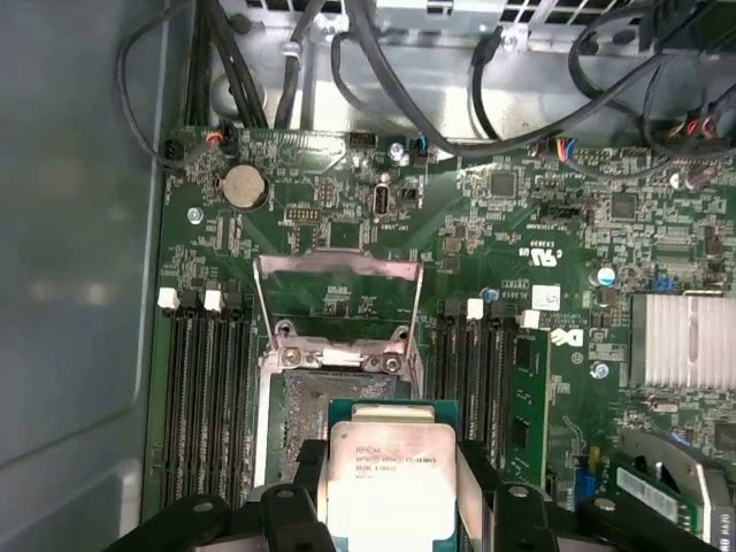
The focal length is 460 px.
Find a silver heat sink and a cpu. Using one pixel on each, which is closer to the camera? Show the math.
Silver heat sink: pixel (685, 340), depth ≈ 20.2 cm
Cpu: pixel (396, 472), depth ≈ 15.4 cm
Depths: 15.4 < 20.2
Closer to the camera: cpu
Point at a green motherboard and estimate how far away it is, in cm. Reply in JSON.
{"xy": [575, 263], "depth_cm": 21.5}
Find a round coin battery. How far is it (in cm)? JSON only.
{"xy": [243, 183], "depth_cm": 21.3}
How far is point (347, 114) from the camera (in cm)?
23.3
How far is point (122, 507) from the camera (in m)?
0.20
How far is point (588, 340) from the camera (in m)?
0.21
